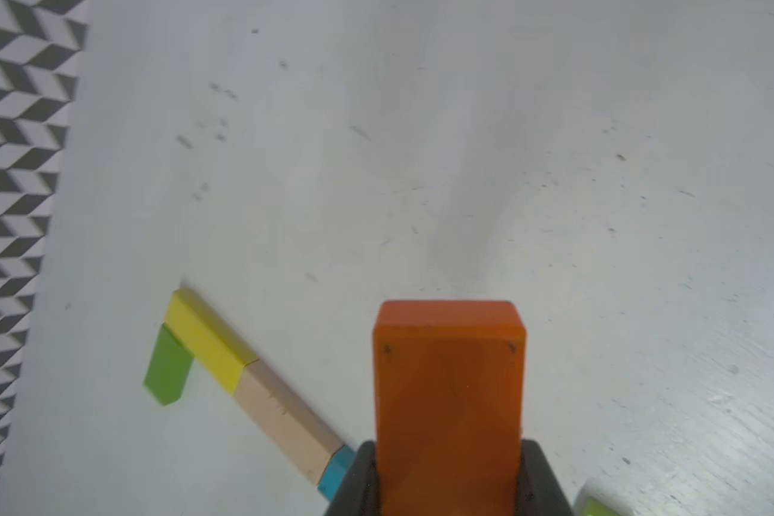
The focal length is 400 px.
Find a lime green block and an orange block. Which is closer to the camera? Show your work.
Lime green block: pixel (170, 363), depth ≈ 31.4 cm
Orange block: pixel (445, 348), depth ≈ 7.4 cm
Comparison: 7.4 < 31.4
Answer: orange block
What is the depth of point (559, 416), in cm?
20.2
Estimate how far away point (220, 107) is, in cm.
28.8
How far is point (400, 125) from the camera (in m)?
0.23
